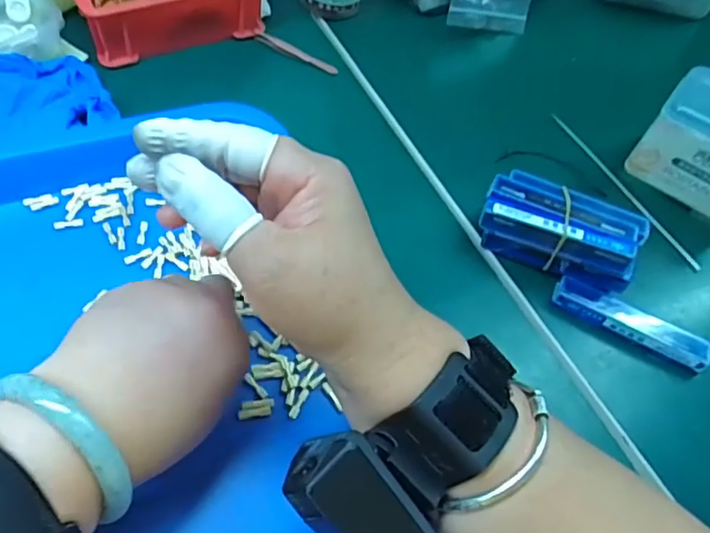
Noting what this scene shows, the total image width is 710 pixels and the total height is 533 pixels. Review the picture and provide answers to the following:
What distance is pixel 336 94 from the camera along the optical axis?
46.3 cm

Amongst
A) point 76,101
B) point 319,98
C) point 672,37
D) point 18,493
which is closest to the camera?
point 18,493

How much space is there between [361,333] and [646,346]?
22.6 cm

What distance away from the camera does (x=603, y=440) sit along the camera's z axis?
330 millimetres

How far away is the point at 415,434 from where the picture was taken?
0.734ft

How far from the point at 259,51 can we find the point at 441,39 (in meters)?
0.184

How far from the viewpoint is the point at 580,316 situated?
369 millimetres

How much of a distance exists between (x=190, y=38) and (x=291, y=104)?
0.100m

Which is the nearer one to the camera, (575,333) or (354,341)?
(354,341)

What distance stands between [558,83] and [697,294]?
0.323 metres

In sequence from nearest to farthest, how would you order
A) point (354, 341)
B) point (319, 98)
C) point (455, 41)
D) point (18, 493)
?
point (18, 493) → point (354, 341) → point (319, 98) → point (455, 41)

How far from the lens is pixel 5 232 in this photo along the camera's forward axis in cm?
34.2

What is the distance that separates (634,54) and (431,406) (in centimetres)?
57.5

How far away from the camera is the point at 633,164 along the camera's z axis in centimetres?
44.0

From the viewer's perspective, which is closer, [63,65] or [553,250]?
[553,250]

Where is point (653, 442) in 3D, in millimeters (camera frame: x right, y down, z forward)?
(165, 97, 342)

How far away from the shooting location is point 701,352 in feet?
1.178

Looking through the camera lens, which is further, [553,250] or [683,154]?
[683,154]

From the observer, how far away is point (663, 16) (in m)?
0.614

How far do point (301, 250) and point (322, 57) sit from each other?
0.324 metres

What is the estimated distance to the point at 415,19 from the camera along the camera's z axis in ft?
1.811

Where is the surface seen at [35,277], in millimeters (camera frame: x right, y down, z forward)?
(-193, 7, 333)

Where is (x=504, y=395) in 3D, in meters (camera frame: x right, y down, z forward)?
(0.057, 0.049, 0.230)
